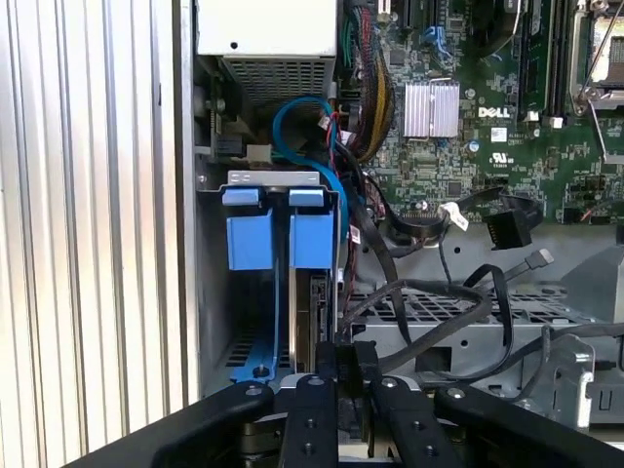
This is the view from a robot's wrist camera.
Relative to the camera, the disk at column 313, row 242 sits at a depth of 0.19 m.
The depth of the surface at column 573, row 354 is 0.20 m.
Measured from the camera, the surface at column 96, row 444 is 0.36 m away.
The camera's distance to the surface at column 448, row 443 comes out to 0.08 m.
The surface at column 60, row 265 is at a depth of 0.34 m.
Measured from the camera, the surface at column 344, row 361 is 0.15 m away.
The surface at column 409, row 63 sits 0.31 m from the camera.
